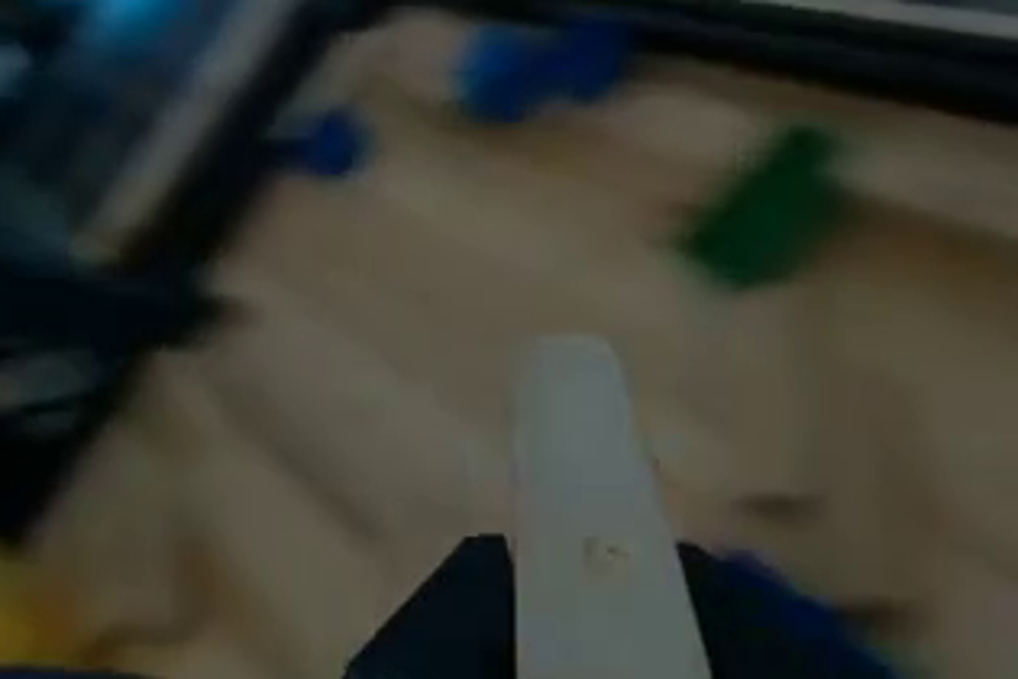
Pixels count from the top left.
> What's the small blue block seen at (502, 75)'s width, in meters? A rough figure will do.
0.04m.
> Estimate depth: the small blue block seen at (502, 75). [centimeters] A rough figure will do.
48cm.
